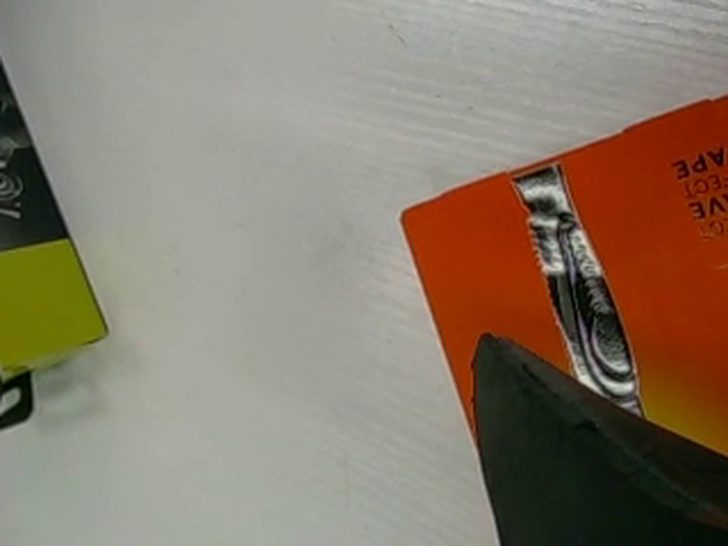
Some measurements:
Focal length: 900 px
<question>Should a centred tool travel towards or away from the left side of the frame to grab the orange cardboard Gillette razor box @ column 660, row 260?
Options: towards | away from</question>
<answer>away from</answer>
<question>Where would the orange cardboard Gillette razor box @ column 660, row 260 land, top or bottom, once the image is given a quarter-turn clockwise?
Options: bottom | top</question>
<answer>bottom</answer>
